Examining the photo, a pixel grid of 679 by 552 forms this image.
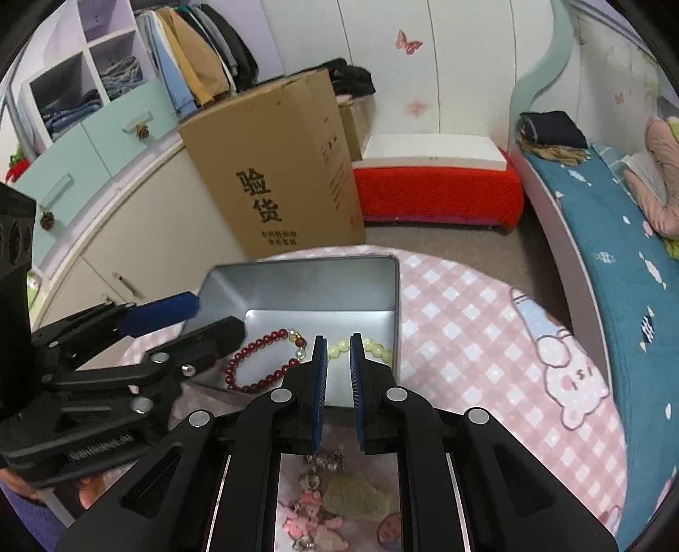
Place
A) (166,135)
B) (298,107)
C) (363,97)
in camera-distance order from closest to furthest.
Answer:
1. (298,107)
2. (166,135)
3. (363,97)

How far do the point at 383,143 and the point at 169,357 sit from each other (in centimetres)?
131.6

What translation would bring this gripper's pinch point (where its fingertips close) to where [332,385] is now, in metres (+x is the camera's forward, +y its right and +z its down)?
(0.056, -0.003, 0.039)

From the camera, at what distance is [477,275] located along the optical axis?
0.702 feet

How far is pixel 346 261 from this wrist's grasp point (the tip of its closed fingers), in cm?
6.5

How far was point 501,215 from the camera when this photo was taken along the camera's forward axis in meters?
1.035

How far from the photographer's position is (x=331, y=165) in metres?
0.793

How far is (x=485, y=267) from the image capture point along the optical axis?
1.048 metres

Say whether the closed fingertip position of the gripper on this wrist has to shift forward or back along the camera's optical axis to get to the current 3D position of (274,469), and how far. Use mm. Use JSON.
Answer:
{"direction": "back", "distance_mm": 74}

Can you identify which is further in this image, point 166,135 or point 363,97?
point 363,97

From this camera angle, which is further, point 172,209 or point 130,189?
point 172,209

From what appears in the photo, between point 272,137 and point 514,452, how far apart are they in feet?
2.545

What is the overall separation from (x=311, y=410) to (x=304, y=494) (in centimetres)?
12.1

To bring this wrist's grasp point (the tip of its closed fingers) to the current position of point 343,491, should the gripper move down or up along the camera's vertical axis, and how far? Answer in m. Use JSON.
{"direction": "down", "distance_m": 0.099}

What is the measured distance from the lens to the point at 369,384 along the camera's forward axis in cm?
8.6

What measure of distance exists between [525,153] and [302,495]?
1361 millimetres

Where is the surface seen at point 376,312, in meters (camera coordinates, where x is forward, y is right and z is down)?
(0.215, 0.035, 0.024)

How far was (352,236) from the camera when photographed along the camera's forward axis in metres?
1.071

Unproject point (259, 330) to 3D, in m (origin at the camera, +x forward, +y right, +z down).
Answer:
(0.231, -0.069, 0.043)

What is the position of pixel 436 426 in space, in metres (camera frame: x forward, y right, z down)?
(0.063, 0.029, 0.041)

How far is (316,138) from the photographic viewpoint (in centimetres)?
67.4

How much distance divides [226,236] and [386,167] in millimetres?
748

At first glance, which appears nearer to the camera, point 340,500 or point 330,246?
point 340,500

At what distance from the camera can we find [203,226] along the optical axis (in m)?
0.894

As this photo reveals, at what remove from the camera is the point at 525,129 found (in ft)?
2.611

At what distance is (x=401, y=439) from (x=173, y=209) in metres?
0.932

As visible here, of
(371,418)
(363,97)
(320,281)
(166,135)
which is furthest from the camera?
(363,97)
